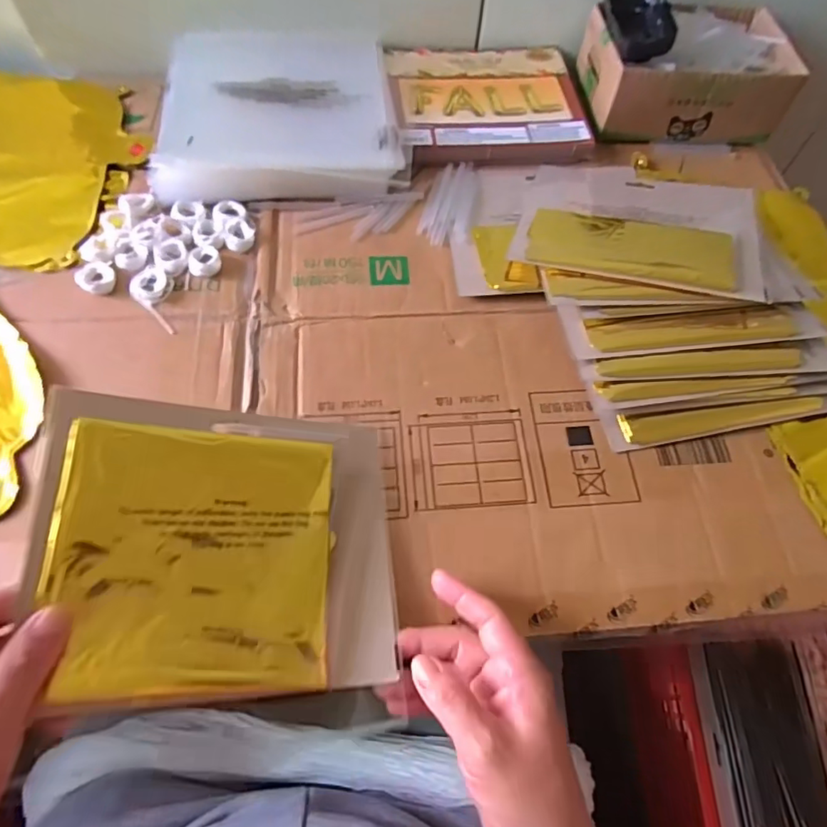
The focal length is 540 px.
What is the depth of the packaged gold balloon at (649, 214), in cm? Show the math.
Opposite edges: (522, 205), (761, 246)
Physical size: about 21.2 cm
Size in the image = sqrt((761 - 522)^2 + (246 - 205)^2) = 242 px
Distance = focal length * physical size / size in the image = 540 * 21.2 / 242 = 47.3 cm
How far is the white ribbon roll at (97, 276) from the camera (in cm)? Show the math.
Opposite edges: (73, 278), (116, 278)
Physical size: about 3.4 cm
Size in the image = 116 - 73 = 43 px
Distance = focal length * physical size / size in the image = 540 * 3.4 / 43 = 42.7 cm
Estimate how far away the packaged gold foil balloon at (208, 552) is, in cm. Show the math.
Opposite edges: (19, 586), (395, 586)
Physical size: about 21.5 cm
Size in the image = 395 - 19 = 376 px
Distance = focal length * physical size / size in the image = 540 * 21.5 / 376 = 30.9 cm
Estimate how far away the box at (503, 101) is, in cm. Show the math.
Opposite edges: (395, 112), (583, 106)
Physical size: about 19.4 cm
Size in the image = sqrt((583 - 395)^2 + (112 - 106)^2) = 188 px
Distance = focal length * physical size / size in the image = 540 * 19.4 / 188 = 55.7 cm
